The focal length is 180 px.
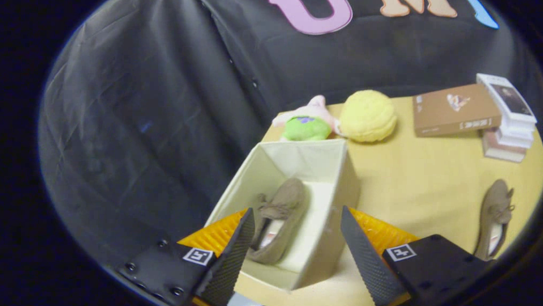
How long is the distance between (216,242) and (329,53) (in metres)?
0.755

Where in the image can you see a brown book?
(453,110)

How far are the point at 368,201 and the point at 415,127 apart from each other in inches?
9.69

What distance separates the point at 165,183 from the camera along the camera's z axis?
2.198ft

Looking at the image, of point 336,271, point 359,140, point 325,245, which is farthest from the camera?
point 359,140

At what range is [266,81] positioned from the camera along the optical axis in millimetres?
781

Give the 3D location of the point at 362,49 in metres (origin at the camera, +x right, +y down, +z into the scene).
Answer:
(0.328, -0.452, 0.487)

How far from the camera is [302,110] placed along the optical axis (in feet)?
1.644

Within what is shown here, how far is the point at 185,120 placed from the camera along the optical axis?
0.704 m

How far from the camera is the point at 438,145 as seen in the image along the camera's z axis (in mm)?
286

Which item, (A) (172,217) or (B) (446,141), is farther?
(A) (172,217)

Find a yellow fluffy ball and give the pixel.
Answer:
[367, 116]

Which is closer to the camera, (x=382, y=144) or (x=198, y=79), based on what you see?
(x=382, y=144)

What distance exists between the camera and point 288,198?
0.368m

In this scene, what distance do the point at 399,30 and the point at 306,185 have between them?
0.684 m

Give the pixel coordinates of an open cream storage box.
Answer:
(335, 172)

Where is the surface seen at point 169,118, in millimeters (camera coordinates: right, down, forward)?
(-451, -159, 663)

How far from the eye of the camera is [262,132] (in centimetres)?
91.3

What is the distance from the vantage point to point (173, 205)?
27.30 inches

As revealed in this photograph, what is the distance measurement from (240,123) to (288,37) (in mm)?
509
